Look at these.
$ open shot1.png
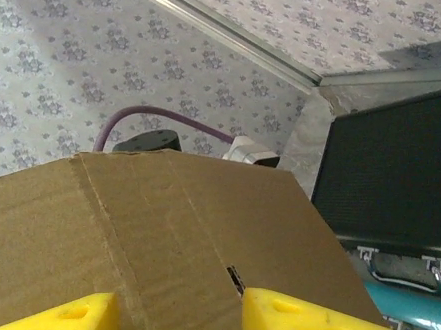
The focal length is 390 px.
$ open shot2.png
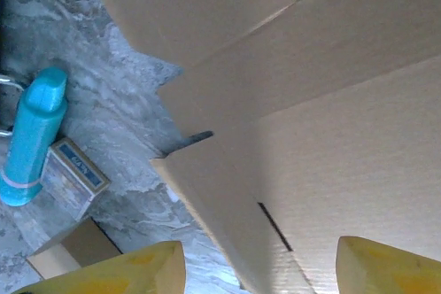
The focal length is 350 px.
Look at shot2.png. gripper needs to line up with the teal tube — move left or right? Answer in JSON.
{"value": "left"}

